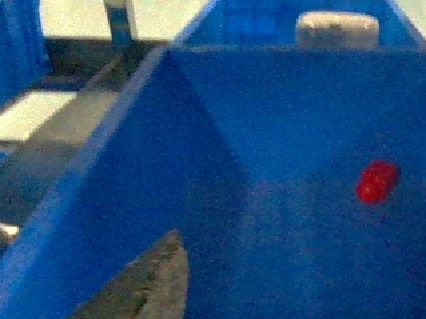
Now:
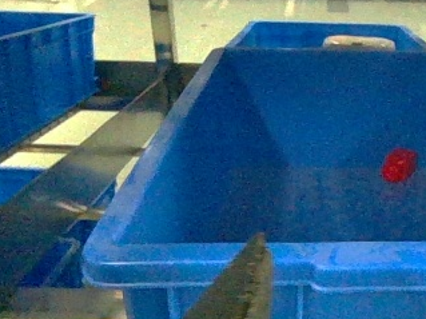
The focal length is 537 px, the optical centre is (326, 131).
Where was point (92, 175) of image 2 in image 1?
[22, 191]
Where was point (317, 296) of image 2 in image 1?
out of view
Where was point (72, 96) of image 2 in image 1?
[15, 82]
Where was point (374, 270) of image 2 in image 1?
out of view
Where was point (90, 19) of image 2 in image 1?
out of view
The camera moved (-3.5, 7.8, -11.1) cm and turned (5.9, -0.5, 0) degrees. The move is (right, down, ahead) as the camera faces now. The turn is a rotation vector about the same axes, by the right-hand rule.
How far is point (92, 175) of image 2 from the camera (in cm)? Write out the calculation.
In image 1: (22, 191)
Lens distortion: small
With the camera's turn undone = (22, 191) rotated by (-5.9, 0.5, 0) degrees = (23, 247)
Parallax in y = 247 - 175 = 72 px
Pixels from centre = 247 - 131 = 116 px
Depth = (focal length × move down - pixels from centre × move ahead) / parallax = (537 × 7.8 - 116 × (-11.1)) / 72 = (4188.6 - (-1287.6)) / 72 = 5476.2 / 72 = 76.1 cm
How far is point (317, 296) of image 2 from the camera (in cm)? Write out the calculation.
In image 1: out of view, so can't triangulate
Depth ≈ 27.6 cm
